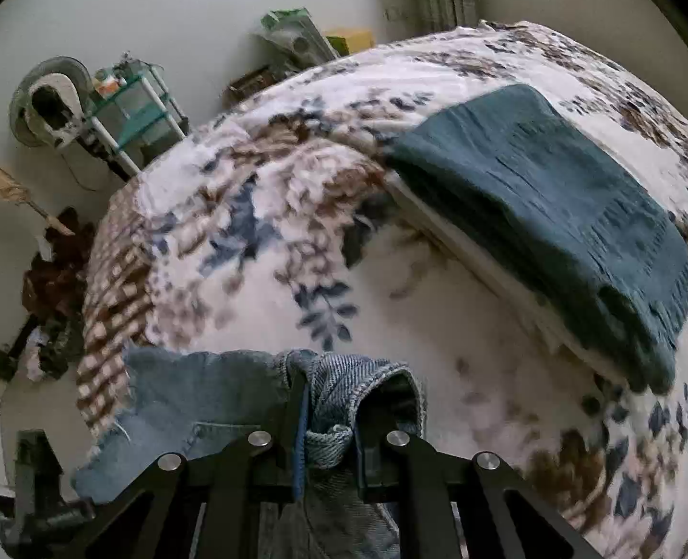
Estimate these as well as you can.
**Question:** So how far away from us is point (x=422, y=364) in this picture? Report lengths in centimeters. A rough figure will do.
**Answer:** 23 cm

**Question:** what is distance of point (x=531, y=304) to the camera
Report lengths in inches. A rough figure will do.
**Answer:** 9 in

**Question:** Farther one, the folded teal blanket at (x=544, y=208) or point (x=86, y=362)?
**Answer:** Point (x=86, y=362)

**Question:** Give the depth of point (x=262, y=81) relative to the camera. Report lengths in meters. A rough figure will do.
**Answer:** 1.14 m

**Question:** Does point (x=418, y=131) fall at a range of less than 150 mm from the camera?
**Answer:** No

